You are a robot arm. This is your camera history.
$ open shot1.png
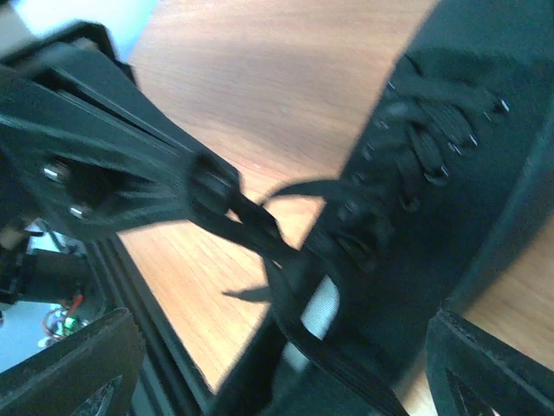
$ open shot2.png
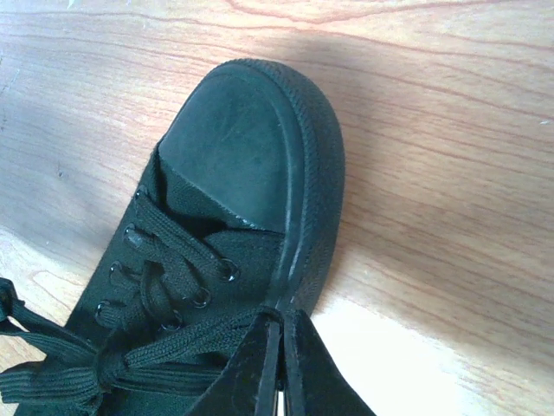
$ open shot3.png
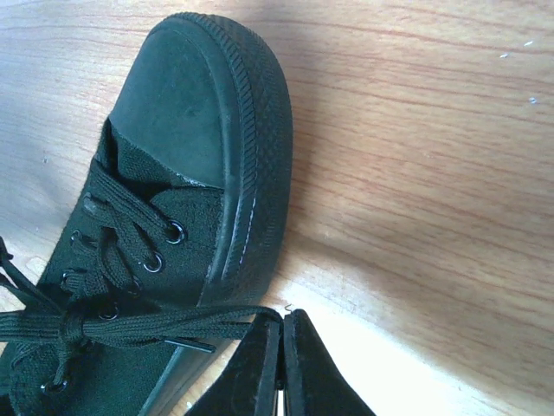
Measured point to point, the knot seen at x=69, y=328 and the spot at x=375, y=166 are 0.123 meters apart.
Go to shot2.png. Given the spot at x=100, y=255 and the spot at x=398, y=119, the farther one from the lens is the spot at x=100, y=255.
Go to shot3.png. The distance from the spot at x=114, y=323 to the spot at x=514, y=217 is 0.133 meters.
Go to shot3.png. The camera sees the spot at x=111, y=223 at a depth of 0.122 meters.
